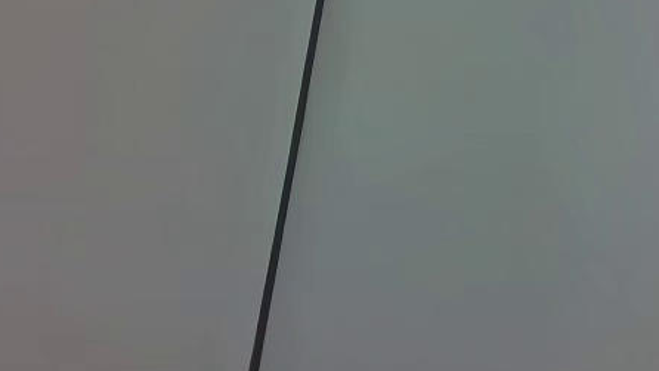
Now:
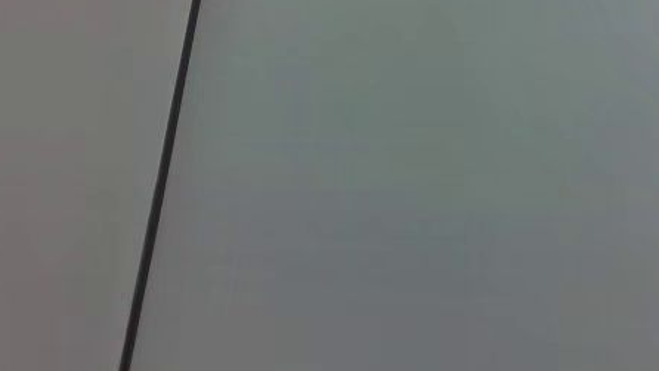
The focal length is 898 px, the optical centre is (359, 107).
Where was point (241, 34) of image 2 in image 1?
[334, 200]
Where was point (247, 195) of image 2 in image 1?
[341, 363]
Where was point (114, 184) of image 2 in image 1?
[214, 353]
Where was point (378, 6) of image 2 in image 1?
[466, 170]
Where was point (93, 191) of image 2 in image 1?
[195, 362]
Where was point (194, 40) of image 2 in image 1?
[288, 206]
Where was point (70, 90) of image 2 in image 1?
[176, 264]
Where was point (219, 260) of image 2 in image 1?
out of view
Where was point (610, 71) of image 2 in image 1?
out of view
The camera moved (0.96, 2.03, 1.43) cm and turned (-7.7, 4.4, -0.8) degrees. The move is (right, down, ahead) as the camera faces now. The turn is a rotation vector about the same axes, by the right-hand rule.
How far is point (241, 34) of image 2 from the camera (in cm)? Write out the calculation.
Match in image 1: (334, 200)
Lens distortion: small
With the camera's turn undone = (334, 200) rotated by (7.7, -4.4, 0.8) degrees = (264, 78)
Shift in y = 78 - 34 = 44 px
Pixels from centre = 78 - 107 = -29 px
Depth = (focal length · move down - pixels from centre · move ahead) / shift = (898 · 2.03 - (-29) · 1.43) / 44 = (1822.94 - (-41.47)) / 44 = 1864.41 / 44 = 42.4 cm
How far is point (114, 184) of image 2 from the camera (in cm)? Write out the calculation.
Match in image 1: (214, 353)
Lens distortion: small
With the camera's turn undone = (214, 353) rotated by (7.7, -4.4, 0.8) degrees = (144, 227)
Shift in y = 227 - 184 = 43 px
Pixels from centre = 227 - 107 = 120 px
Depth = (focal length · move down - pixels from centre · move ahead) / shift = (898 · 2.03 - 120 · 1.43) / 43 = (1822.94 - 171.6) / 43 = 1651.34 / 43 = 38.4 cm
